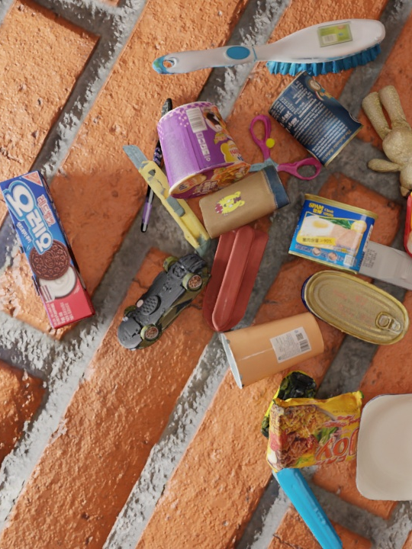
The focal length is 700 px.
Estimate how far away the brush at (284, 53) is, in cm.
92.0
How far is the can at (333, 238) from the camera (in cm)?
93.8
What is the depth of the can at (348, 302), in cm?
94.8
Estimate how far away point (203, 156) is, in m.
0.87
